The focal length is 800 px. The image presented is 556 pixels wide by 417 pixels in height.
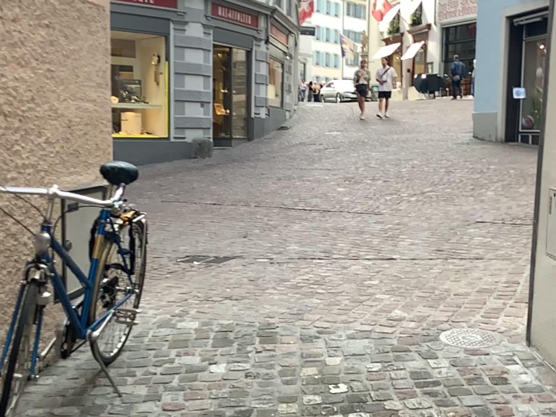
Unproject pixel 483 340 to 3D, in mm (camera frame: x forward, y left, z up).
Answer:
(3714, -971, -625)

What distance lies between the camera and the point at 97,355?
138 inches

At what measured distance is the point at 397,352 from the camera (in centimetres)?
365

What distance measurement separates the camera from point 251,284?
15.8ft

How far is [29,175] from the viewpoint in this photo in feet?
11.5

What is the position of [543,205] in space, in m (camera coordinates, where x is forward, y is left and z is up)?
(3.49, -1.19, 0.01)

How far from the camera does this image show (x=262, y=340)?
3.87m

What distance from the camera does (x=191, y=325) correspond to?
4128 mm

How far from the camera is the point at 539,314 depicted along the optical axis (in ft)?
11.5

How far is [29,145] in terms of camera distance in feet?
11.6

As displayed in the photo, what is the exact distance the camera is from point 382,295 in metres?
4.53

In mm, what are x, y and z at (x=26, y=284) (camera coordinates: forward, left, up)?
(2709, 836, -253)
